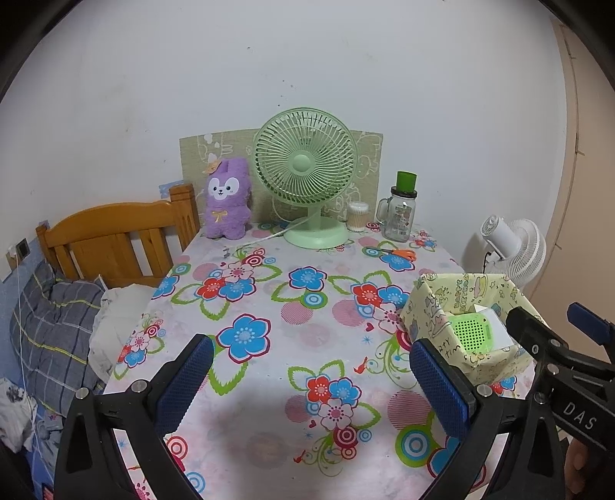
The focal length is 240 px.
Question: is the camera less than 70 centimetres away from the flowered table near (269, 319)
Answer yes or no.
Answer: Yes

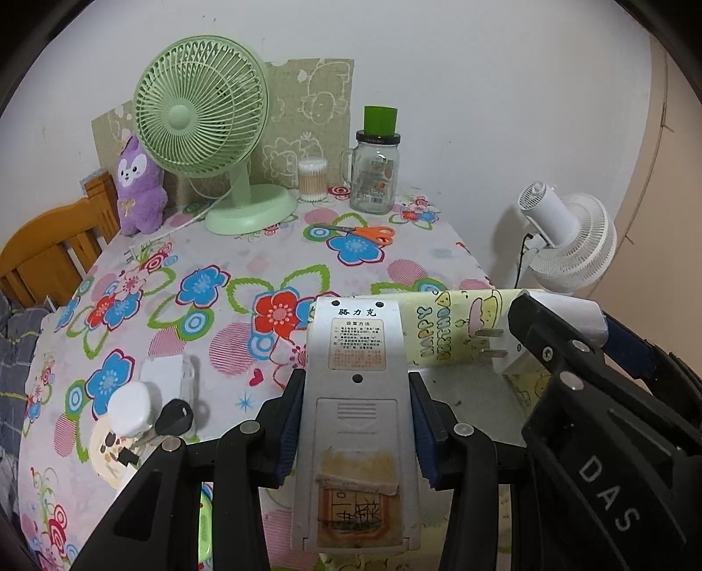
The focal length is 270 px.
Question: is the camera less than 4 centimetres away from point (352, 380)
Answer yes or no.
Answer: No

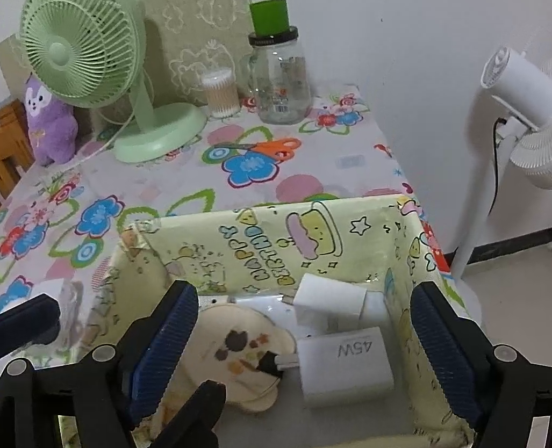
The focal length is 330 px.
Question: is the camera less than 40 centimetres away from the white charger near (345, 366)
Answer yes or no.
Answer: Yes

